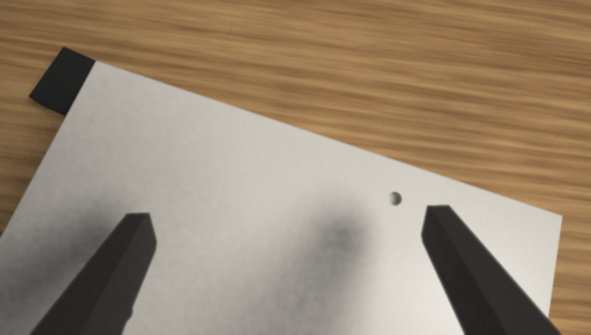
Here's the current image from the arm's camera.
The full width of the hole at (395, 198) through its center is 0.005 m.
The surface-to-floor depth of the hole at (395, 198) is 0.003 m.
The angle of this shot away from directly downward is 15°.
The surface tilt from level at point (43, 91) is 0°.
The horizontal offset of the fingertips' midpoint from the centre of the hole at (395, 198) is 0.038 m.
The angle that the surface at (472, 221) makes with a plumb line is 90°.
